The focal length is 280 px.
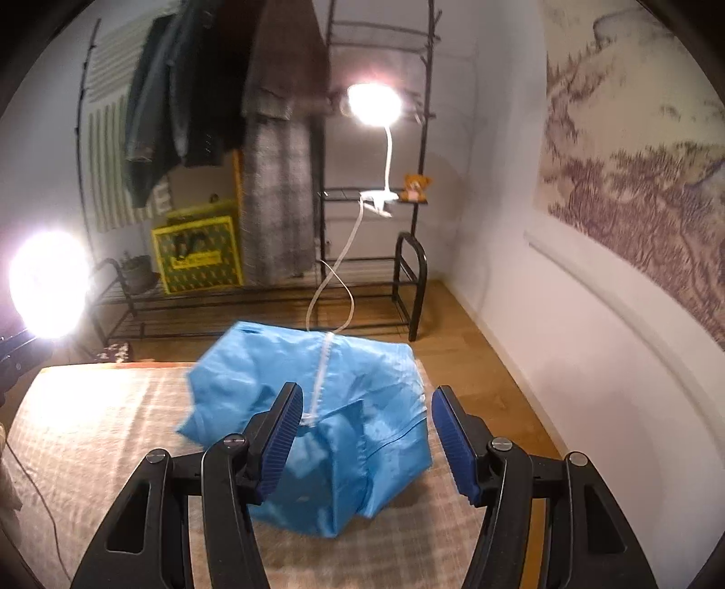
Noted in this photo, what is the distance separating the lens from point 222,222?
812 mm

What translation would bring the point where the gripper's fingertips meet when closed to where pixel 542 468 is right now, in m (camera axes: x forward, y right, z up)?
(-0.064, 0.055, -0.012)

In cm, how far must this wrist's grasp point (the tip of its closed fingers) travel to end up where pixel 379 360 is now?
28.2

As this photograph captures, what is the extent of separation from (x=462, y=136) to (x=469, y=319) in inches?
36.87

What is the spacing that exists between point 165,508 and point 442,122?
1499mm

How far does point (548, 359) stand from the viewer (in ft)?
2.591

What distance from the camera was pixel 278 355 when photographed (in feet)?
1.351

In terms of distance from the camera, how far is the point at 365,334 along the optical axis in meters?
1.157

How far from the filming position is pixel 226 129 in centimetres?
54.1

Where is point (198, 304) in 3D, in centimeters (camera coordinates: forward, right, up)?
(122.5, -82.8, 5.4)

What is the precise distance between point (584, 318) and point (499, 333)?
48.8cm

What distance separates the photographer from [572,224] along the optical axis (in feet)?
2.027

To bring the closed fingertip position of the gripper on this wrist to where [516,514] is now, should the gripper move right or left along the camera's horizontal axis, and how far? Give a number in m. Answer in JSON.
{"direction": "right", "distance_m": 0.036}

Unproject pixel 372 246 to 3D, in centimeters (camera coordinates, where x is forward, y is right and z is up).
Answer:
(141.4, 4.5, 35.5)

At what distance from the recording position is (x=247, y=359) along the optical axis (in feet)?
1.322

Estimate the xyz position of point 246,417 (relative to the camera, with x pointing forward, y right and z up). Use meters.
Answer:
(0.322, -0.152, -0.132)

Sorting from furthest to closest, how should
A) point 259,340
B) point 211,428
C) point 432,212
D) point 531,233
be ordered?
point 432,212 → point 531,233 → point 259,340 → point 211,428

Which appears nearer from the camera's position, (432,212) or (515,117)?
(515,117)

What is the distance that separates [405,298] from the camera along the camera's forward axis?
1.370m

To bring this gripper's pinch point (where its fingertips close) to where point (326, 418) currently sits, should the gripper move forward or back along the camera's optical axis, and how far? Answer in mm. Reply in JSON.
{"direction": "forward", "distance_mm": 199}

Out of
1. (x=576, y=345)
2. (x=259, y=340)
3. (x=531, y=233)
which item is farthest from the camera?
(x=531, y=233)

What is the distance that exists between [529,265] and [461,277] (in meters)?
0.573

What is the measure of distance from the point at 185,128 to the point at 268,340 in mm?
645

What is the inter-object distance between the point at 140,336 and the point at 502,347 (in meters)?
1.634

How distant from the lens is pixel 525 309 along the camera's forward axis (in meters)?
0.919

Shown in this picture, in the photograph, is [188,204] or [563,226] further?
[188,204]

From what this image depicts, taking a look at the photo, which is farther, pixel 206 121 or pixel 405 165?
pixel 405 165
